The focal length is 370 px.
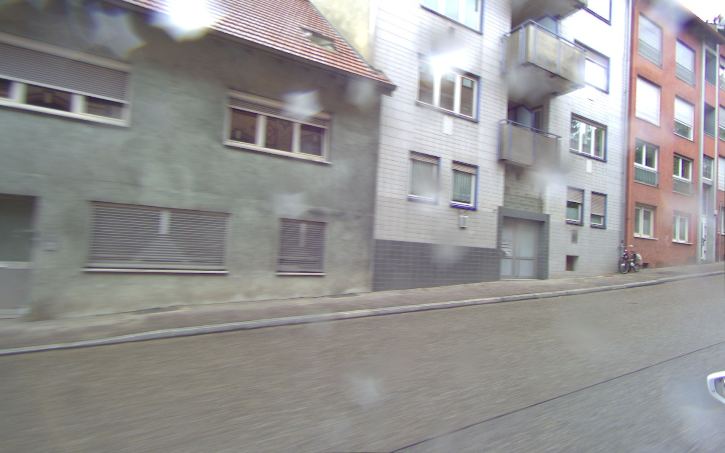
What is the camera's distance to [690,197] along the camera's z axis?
19257 mm

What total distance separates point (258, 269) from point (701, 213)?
948 inches

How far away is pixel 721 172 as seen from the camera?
21.5 m

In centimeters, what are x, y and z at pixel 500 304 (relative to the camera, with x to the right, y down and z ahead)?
(312, 166, 857)

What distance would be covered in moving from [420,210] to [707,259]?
63.7 ft

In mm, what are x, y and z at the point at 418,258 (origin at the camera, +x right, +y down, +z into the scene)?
(1503, 801, 10575)

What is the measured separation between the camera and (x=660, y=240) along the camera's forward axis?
17.6m

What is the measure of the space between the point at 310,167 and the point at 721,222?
83.2 ft

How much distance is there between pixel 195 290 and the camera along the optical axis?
25.1ft

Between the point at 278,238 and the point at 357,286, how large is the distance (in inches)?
93.1

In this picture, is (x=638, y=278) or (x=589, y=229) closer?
(x=638, y=278)

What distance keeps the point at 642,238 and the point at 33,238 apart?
2104 centimetres

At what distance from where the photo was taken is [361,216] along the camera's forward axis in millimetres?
9573

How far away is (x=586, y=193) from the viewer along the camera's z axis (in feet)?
48.4

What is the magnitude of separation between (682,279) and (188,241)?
16509 mm

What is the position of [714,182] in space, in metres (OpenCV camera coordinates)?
(19.62, -2.52, 20.91)

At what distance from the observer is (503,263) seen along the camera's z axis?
12792mm

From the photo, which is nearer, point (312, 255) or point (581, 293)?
point (312, 255)

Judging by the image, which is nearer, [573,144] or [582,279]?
[582,279]

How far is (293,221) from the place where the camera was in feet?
28.7

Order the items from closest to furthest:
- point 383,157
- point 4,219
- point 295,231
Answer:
point 4,219, point 295,231, point 383,157

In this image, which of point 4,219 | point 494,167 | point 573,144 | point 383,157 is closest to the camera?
point 4,219

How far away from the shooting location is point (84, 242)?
684cm
